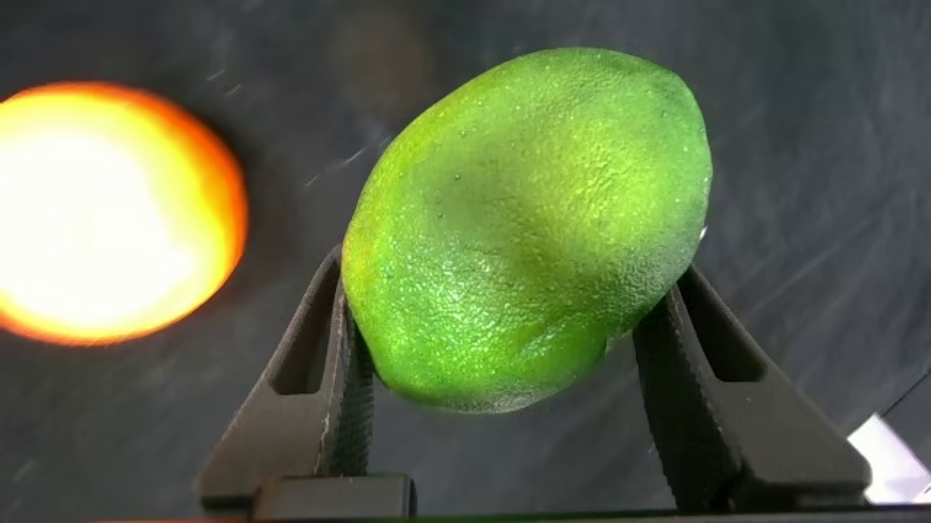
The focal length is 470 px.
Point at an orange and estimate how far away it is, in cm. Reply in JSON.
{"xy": [108, 211], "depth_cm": 12.2}
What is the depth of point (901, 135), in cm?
27.3
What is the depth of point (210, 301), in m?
0.181
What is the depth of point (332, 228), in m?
0.189
